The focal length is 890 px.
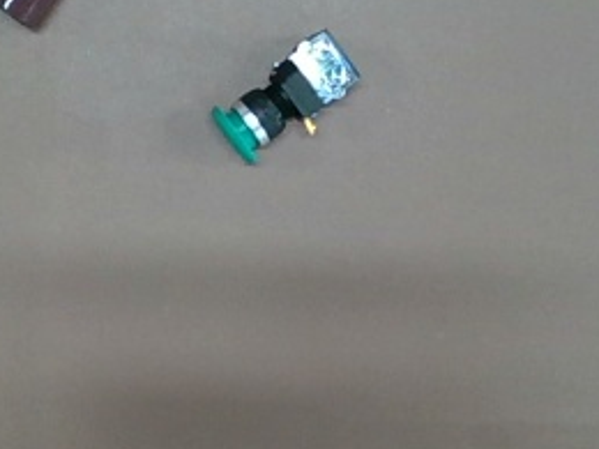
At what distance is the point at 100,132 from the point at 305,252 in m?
0.137

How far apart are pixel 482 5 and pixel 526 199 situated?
0.370 feet

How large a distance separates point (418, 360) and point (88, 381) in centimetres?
19.7

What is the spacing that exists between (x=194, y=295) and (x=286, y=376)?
0.241 ft

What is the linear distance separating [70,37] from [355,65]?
16.2 centimetres

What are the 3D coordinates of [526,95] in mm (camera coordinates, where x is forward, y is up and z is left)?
(523, 73, -128)

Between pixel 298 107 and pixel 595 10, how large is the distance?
0.178 metres

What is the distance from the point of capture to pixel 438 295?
0.533m

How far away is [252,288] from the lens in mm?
523

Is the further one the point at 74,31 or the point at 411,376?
the point at 411,376

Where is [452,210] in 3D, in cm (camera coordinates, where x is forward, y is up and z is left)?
(52.8, 0.8, -8.7)

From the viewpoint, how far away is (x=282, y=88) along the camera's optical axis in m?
0.488

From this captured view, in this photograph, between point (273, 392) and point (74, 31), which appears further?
point (273, 392)

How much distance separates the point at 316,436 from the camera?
53.7 cm

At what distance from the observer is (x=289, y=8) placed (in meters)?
0.505

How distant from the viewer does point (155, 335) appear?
522 mm

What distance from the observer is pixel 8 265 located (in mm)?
510

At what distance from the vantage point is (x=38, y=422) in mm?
522

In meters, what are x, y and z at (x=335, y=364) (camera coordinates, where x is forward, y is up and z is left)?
(0.533, -0.084, -0.020)

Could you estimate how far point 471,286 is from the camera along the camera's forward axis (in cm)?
53.4
